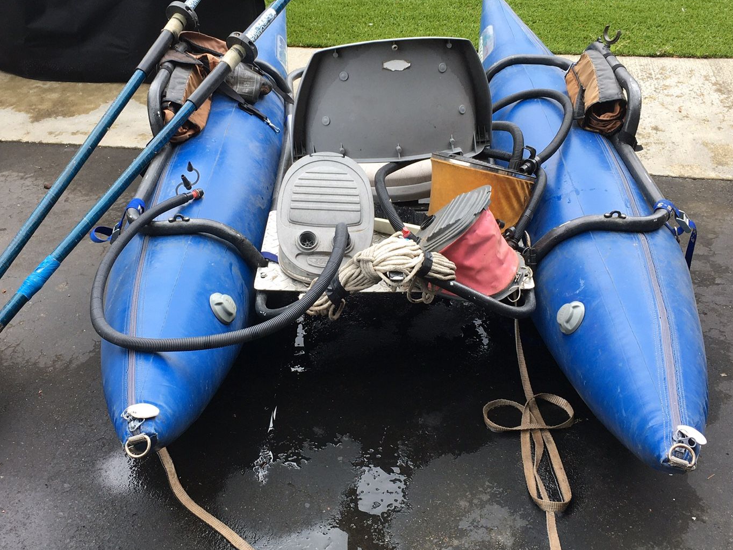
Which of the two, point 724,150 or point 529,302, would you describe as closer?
point 529,302

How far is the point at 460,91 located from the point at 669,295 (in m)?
1.33

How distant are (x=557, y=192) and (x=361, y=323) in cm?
106

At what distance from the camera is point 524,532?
2.49m

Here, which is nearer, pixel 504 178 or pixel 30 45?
pixel 504 178

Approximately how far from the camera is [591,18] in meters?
6.09

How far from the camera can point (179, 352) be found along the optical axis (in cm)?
239

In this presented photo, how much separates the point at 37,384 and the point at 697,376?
262cm

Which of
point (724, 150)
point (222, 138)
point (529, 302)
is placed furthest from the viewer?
point (724, 150)

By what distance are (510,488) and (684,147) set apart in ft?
10.0

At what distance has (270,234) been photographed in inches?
118

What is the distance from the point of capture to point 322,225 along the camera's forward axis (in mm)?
2715

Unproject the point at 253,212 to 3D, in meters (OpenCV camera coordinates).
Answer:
(-0.50, -0.27, 3.10)

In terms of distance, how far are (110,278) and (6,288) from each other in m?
1.13

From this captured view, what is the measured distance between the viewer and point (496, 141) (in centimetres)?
356

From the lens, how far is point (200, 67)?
3.43m

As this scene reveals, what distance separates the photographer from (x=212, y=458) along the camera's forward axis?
2.71 metres

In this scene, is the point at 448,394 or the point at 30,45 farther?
the point at 30,45

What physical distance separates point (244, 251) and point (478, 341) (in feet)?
3.79

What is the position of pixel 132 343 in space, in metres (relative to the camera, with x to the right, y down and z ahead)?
(-0.75, 0.22, 2.25)

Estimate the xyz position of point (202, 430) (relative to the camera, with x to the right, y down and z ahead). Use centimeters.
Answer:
(-65, 62, 281)

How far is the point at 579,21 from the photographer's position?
6.04 meters

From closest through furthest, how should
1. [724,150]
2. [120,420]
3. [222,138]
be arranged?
[120,420], [222,138], [724,150]
